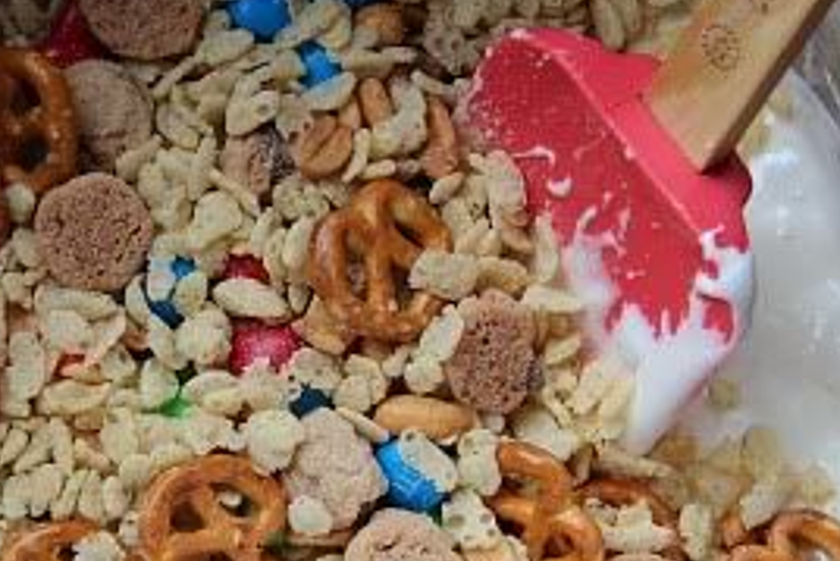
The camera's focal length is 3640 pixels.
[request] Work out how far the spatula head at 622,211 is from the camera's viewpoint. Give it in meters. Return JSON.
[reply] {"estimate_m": 0.639}
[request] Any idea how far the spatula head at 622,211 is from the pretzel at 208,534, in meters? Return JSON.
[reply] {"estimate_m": 0.092}
